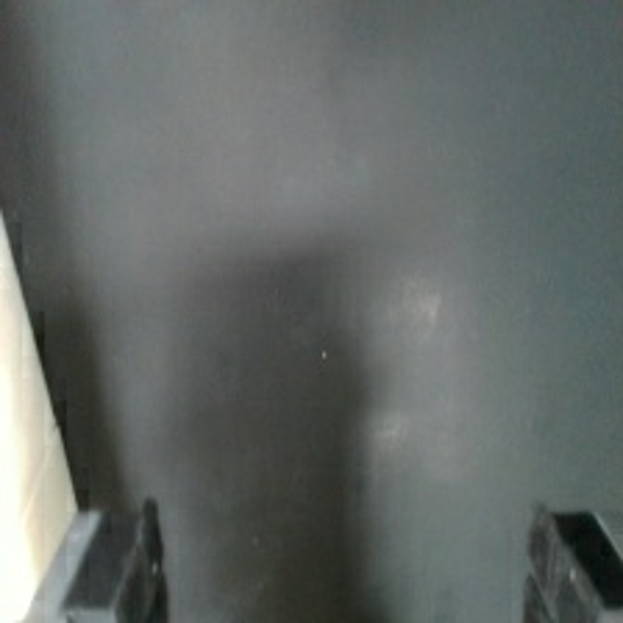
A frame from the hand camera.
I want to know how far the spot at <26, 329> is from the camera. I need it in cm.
11.9

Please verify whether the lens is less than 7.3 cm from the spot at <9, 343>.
no

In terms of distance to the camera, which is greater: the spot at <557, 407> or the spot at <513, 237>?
spot at <557, 407>

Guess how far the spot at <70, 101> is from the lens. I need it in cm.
10.9

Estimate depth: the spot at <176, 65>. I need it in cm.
11.0

